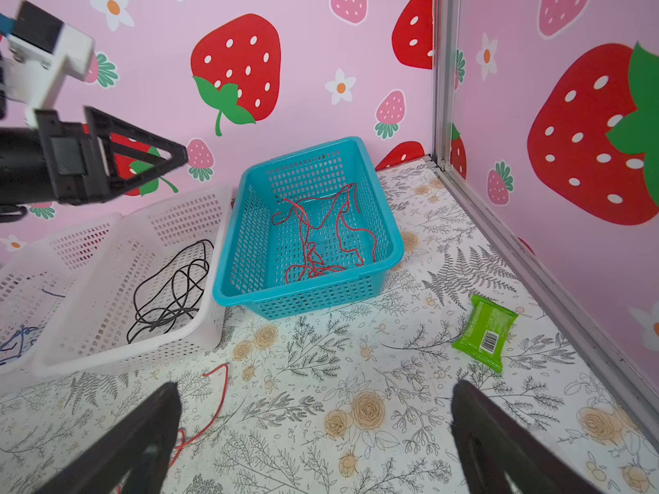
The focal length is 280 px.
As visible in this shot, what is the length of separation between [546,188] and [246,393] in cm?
49.4

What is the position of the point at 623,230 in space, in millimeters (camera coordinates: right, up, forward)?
(309, 16, 308)

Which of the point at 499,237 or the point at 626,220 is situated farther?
the point at 499,237

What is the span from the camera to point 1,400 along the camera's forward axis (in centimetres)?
46.7

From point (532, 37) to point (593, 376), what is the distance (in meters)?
0.38

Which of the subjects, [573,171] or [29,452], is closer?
[573,171]

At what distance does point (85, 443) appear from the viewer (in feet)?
1.26

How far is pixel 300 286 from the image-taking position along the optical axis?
13.64 inches

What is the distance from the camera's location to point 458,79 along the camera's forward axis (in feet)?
1.80

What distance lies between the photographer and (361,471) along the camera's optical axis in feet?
0.98

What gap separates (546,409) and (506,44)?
439 mm

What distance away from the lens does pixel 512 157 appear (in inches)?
17.87

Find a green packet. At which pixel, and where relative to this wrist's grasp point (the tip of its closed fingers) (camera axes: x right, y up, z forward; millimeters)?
(484,332), offset (194, -49, 259)

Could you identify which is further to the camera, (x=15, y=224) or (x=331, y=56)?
(x=15, y=224)

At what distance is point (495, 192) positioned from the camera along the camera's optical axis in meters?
0.52

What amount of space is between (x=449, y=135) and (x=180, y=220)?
2.084 feet

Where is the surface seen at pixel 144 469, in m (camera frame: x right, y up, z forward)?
(-0.054, -0.061, 0.079)

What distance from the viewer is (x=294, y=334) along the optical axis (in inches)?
16.82
